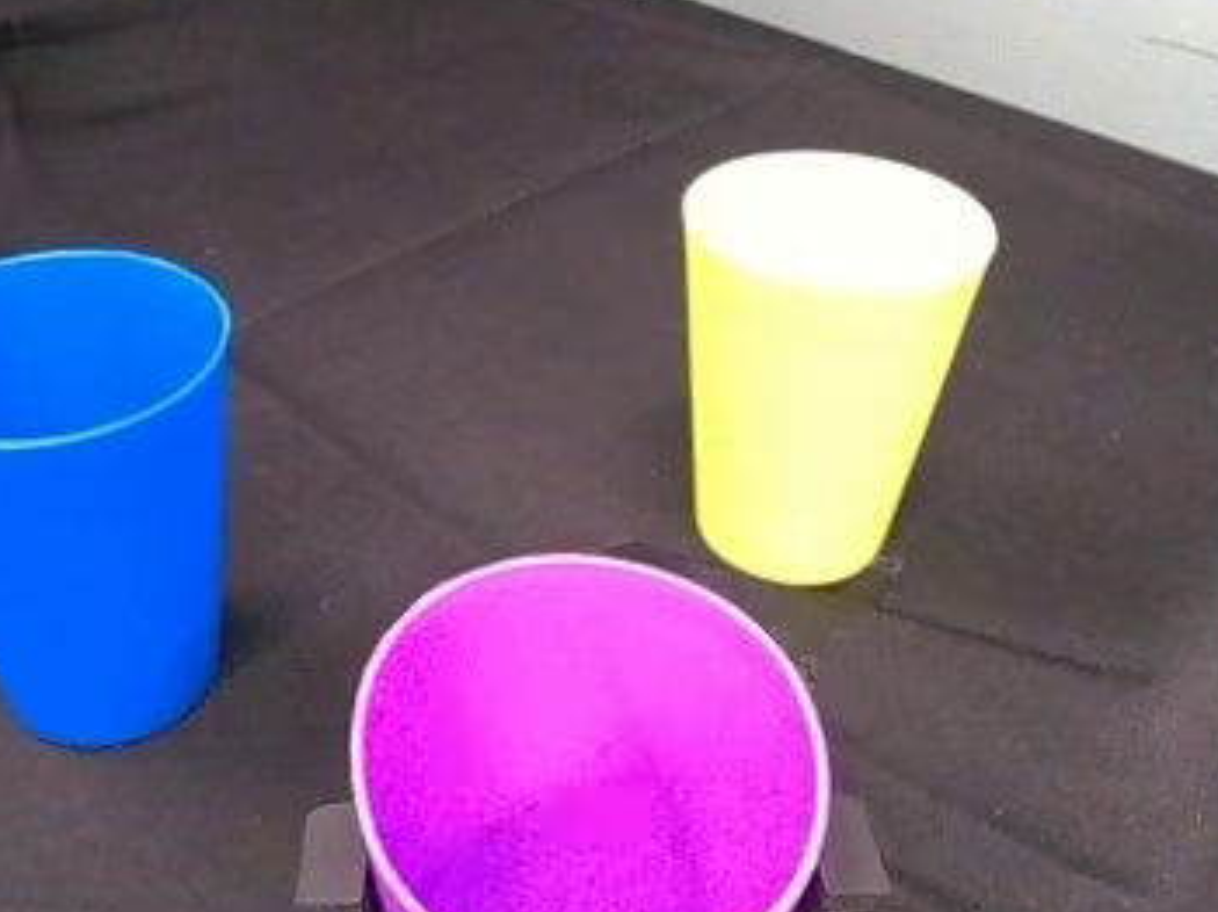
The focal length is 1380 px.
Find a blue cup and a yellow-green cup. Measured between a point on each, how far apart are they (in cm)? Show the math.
Blue cup: at (53, 485), depth ≈ 22.0 cm
Yellow-green cup: at (826, 363), depth ≈ 26.8 cm
Gap in the image plane ≈ 13.7 cm
Depth gap = 26.8 - 22.0 = 4.8 cm
Straight-line distance = √(gap in the image plane² + depth gap²) = √(13.7² + 4.8²) = 14.5 cm
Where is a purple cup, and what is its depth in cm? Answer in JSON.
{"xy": [589, 777], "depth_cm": 19.2}
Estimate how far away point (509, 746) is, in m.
0.189
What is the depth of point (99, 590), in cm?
23.9
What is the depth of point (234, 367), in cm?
38.0
